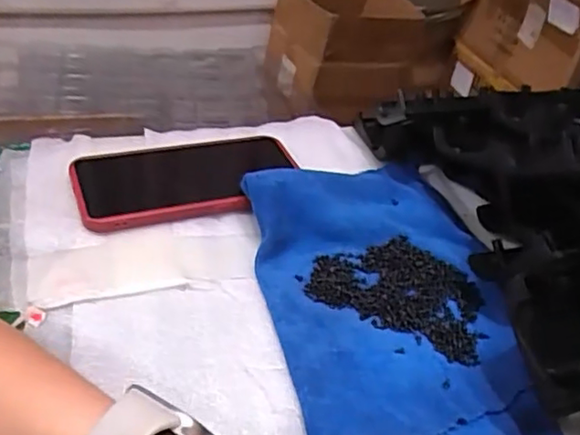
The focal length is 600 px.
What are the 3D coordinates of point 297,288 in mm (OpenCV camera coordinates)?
(5, 45, 380)

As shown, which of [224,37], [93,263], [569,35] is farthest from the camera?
[224,37]

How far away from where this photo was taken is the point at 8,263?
38.0 centimetres

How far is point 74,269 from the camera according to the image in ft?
1.23

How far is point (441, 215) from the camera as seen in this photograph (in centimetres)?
44.5

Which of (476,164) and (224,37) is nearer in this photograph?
(476,164)

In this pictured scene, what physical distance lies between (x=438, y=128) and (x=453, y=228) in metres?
0.07

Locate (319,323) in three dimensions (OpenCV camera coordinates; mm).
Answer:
(17, 63, 358)

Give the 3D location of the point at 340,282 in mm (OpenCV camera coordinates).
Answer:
(32, 42, 388)

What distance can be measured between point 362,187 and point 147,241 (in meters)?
0.16

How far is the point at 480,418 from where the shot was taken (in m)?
0.32

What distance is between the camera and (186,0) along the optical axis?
1.70 m

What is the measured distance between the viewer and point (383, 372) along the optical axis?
13.28 inches

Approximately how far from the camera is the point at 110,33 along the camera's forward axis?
1.61m

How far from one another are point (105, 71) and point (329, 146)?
1.21 meters

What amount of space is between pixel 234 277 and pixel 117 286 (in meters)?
0.07

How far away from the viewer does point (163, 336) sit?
34.5 centimetres

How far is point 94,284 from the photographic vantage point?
364mm

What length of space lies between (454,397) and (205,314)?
0.15 meters

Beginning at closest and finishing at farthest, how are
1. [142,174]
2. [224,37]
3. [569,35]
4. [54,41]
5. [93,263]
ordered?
[93,263] < [142,174] < [569,35] < [54,41] < [224,37]

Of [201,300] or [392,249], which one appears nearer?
[201,300]

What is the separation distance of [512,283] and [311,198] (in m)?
0.16
